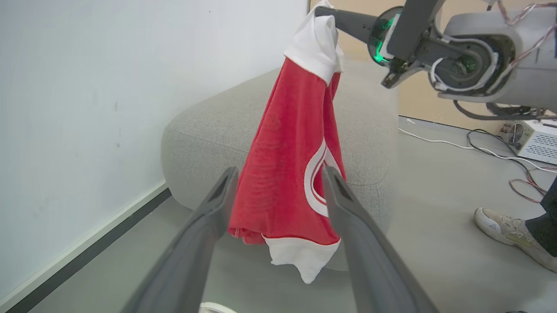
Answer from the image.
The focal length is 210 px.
relative depth the point at (239, 244) wrt the point at (92, 136) = 0.134 meters
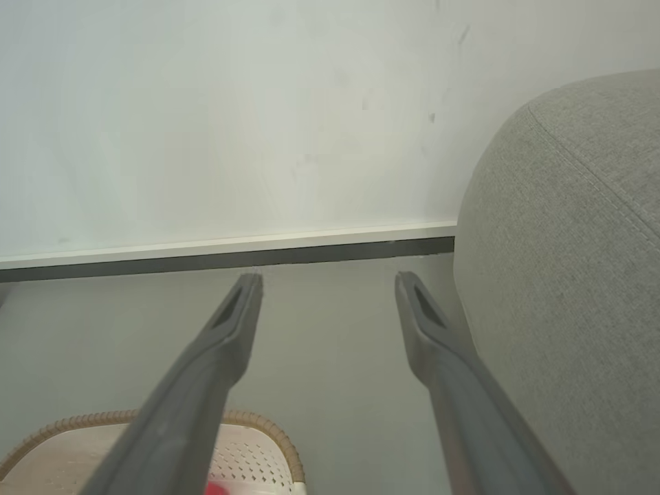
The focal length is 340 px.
relative depth the point at (66, 348) wrt the point at (342, 421) = 0.155 meters
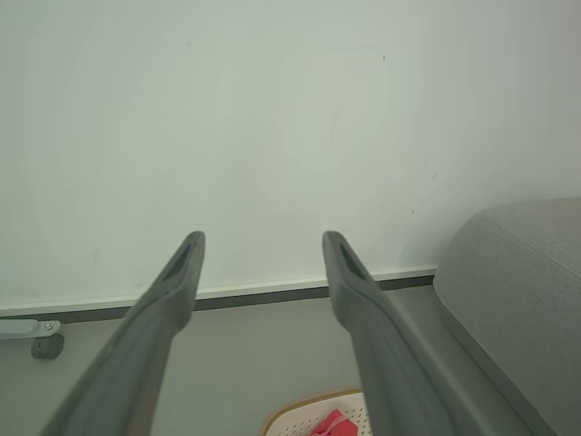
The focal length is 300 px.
relative depth the point at (399, 204) wrt the point at (177, 192) = 0.139 meters
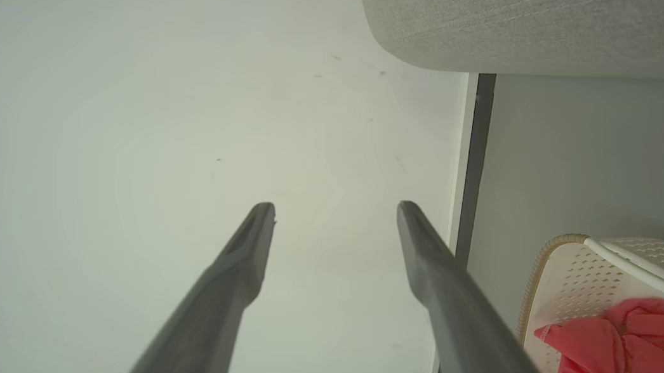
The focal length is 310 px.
relative depth the point at (208, 203) wrt the point at (546, 191) = 0.131 meters
